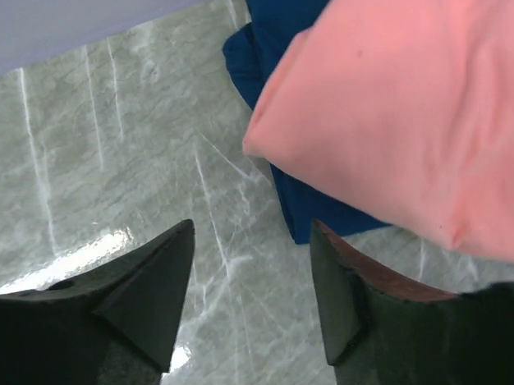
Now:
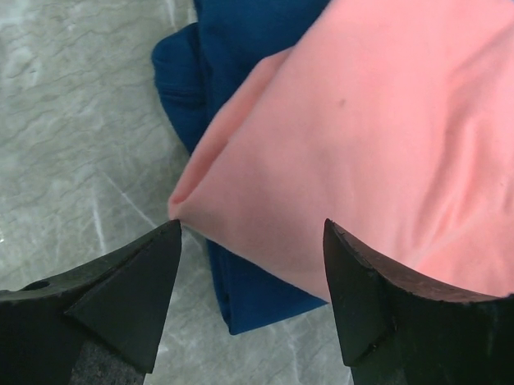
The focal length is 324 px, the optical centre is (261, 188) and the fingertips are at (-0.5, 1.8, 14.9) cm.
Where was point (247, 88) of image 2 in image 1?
[286, 56]
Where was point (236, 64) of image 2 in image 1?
[278, 43]
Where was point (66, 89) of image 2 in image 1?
[174, 81]
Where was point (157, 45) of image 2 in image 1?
[225, 42]
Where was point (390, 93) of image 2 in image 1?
[404, 39]
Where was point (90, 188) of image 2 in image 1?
[192, 143]
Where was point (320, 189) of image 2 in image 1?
[351, 122]
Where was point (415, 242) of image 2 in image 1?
[445, 160]
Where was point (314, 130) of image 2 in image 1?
[339, 78]
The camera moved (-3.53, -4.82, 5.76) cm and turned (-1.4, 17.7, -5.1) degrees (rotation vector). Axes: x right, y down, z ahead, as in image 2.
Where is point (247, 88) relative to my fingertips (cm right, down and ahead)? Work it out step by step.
Same point in image 1: (286, 56)
Lens distortion: small
With the camera's turn undone = (286, 56) rotated by (1.4, -17.7, 5.1) degrees = (197, 42)
Disparity in x = 197 − 247 = -50 px
Pixels from centre = 197 − 261 = -64 px
Depth = (focal length × move right − pixels from centre × move ahead) / disparity = (324 × (-3.53) − (-64) × 5.76) / (-50) = (-1143.72 − (-368.64)) / (-50) = -775.08 / (-50) = 15.5 cm
Right of the camera = (x − centre x) × depth / focal length = (247 − 261) × 15.5 / 324 = -0.7 cm
Down from the camera = (y − centre y) × depth / focal length = (88 − 188) × 15.5 / 324 = -4.8 cm
From the fingertips = (right, down, depth) − fingertips = (-0.7, -4.8, 15.5) − (-0.5, 1.8, 14.9) = (-0.2, -6.6, 0.6) cm
Between the fingers? no
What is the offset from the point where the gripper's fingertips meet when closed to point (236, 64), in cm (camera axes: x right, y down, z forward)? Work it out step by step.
Same point in image 1: (278, 43)
Lens distortion: small
With the camera's turn undone = (278, 43) rotated by (1.4, -17.7, 5.1) degrees = (190, 27)
Disparity in x = 190 − 236 = -46 px
Pixels from centre = 190 − 261 = -71 px
Depth = (focal length × move right − pixels from centre × move ahead) / disparity = (324 × (-3.53) − (-71) × 5.76) / (-46) = (-1143.72 − (-408.96)) / (-46) = -734.76 / (-46) = 16.0 cm
Right of the camera = (x − centre x) × depth / focal length = (236 − 261) × 16.0 / 324 = -1.2 cm
Down from the camera = (y − centre y) × depth / focal length = (64 − 188) × 16.0 / 324 = -6.1 cm
From the fingertips = (right, down, depth) − fingertips = (-1.2, -6.1, 16.0) − (-0.5, 1.8, 14.9) = (-0.7, -7.9, 1.1) cm
Between the fingers? no
